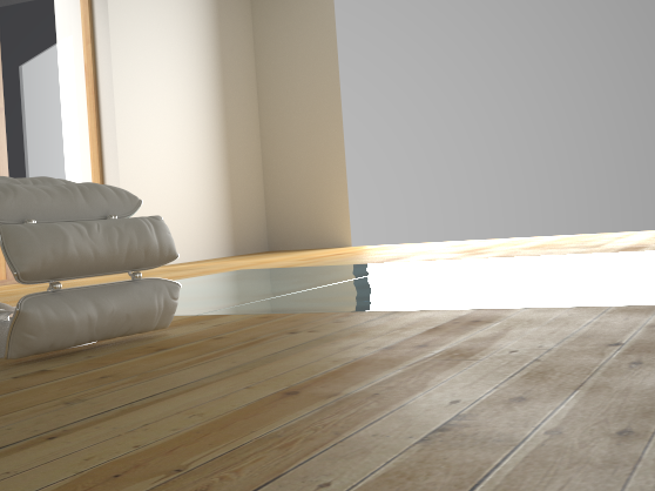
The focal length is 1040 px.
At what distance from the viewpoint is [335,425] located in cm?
137

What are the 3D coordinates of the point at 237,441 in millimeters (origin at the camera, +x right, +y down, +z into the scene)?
(-113, 244, 1310)

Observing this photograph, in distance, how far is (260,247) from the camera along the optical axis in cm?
847

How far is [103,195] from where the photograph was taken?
2558 millimetres

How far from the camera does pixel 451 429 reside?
131 cm

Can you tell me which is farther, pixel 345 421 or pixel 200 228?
pixel 200 228

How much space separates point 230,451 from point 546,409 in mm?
430

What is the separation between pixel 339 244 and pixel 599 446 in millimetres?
7177

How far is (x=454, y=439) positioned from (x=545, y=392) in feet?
1.03

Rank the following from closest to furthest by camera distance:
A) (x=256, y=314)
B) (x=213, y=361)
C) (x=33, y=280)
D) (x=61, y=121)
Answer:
(x=213, y=361), (x=33, y=280), (x=256, y=314), (x=61, y=121)

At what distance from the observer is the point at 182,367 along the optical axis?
2.01 m

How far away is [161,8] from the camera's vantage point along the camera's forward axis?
7.22 meters

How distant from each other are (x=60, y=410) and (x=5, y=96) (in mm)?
4638

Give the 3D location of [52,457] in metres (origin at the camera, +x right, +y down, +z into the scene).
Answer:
(-0.34, 0.26, 1.27)

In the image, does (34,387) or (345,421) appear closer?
(345,421)

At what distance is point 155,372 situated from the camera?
1.95m

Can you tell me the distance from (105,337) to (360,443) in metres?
1.27

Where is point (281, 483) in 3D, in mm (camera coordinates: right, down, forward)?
(-49, 246, 1093)

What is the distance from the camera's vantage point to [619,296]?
286cm

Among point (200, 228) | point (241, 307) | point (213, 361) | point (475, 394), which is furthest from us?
point (200, 228)

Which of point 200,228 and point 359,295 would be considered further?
point 200,228

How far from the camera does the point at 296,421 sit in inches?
55.8

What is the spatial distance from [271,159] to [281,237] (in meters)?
0.65
